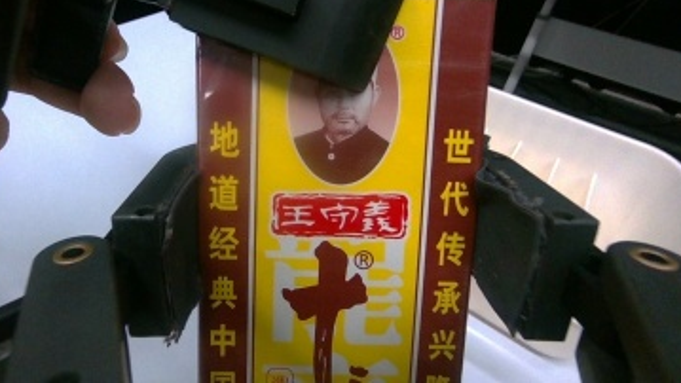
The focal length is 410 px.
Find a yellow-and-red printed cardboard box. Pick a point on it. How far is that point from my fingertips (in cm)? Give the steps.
Where the fingertips would meet: at (322, 179), depth ≈ 11.2 cm
Yellow-and-red printed cardboard box: at (338, 169), depth ≈ 8.2 cm
Forward = object depth - fingertip depth = 8.2 - 11.2 = -3.0 cm
Right of the fingertips ≈ 0.1 cm
Down from the fingertips ≈ -0.4 cm
Straight-line distance = √(forward² + right² + down²) = √((-3.0)² + 0.1² + (-0.4)²) = 3.0 cm
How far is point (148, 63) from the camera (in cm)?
49.9
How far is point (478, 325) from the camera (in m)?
0.27
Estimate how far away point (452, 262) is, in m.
0.08
